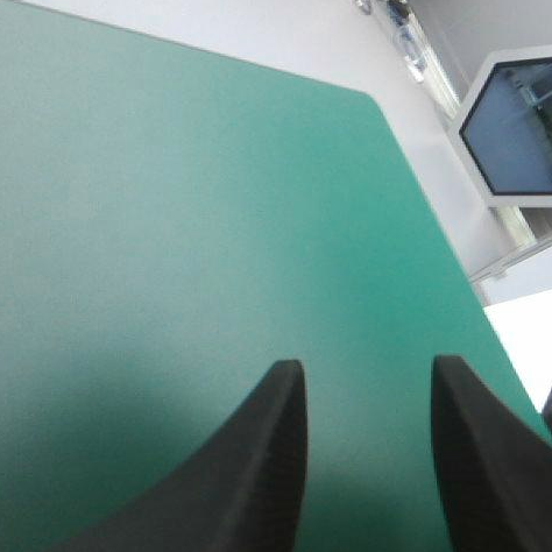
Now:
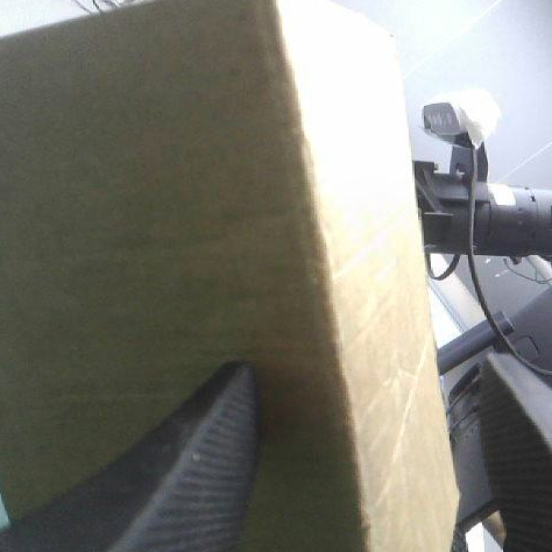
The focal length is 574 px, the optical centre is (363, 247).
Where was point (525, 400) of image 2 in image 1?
on the gripper
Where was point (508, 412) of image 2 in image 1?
on the gripper
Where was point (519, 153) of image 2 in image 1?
out of view
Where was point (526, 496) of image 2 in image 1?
on the gripper
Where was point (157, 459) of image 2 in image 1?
on the gripper
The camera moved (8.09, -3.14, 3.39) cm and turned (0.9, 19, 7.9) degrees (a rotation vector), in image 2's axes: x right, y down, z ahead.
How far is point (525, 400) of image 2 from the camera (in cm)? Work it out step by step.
In image 1: it moves with the camera, so can't triangulate
Estimated depth: about 9.5 cm
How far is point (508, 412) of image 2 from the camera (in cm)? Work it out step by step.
In image 1: it moves with the camera, so can't triangulate
Estimated depth: about 10.0 cm
